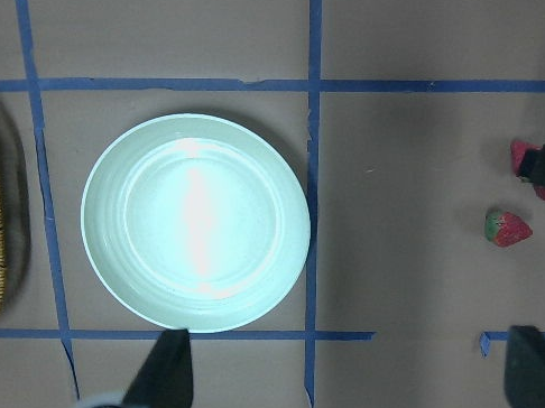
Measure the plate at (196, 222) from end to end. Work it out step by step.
Real span ≈ 19.6 cm
Endpoints: (81, 222), (308, 222)
Apparent span = 308 - 81 = 227 px
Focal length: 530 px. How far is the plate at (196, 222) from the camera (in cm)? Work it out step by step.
Distance from the camera = focal length * real span / apparent span = 530 * 19.6 / 227 = 45.8 cm
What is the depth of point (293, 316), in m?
0.50
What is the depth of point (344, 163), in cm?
46.2
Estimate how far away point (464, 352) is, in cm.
51.5
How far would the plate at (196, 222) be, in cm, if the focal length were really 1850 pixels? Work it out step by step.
Distance from the camera = focal length * real span / apparent span = 1850 * 19.6 / 227 = 159.7 cm
